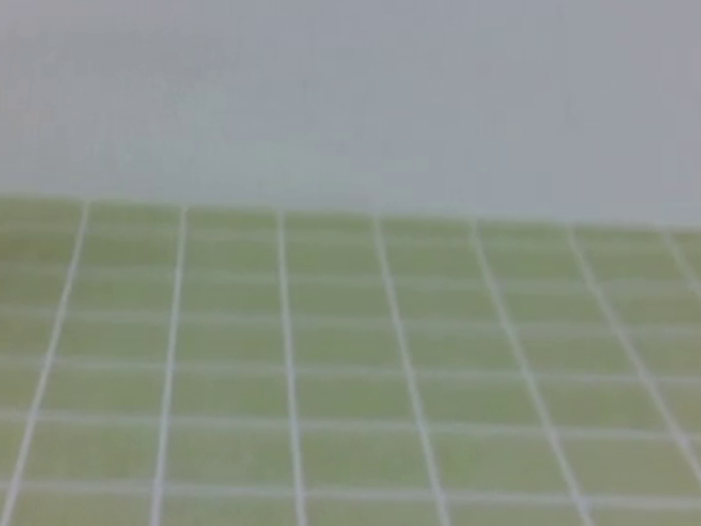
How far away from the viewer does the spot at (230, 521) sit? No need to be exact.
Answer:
15in
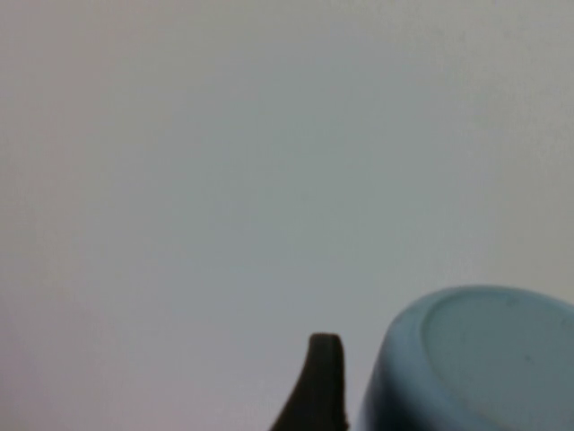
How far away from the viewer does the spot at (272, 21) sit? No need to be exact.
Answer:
18in
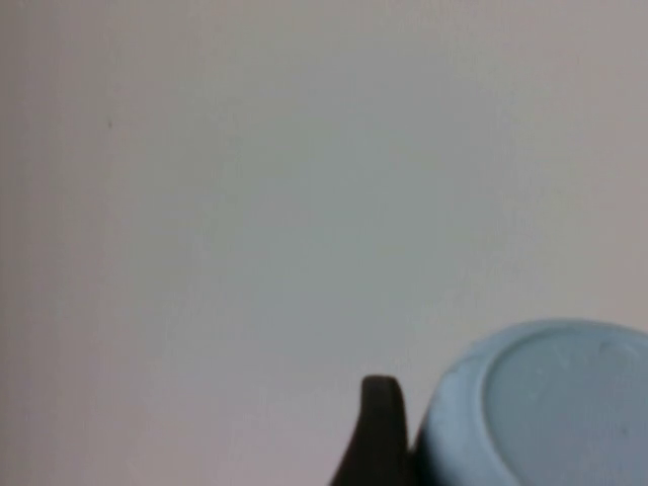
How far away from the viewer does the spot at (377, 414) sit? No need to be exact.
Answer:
4in
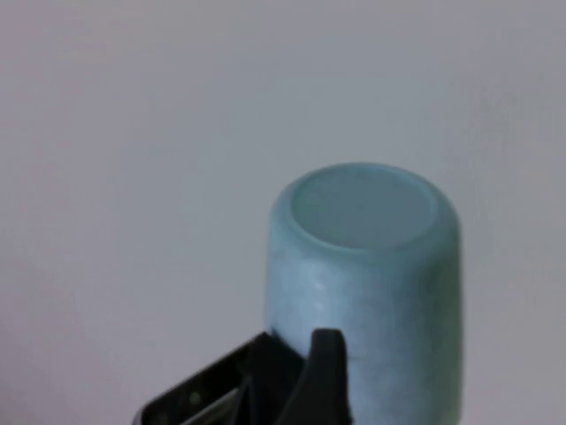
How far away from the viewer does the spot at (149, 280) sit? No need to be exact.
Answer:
19in
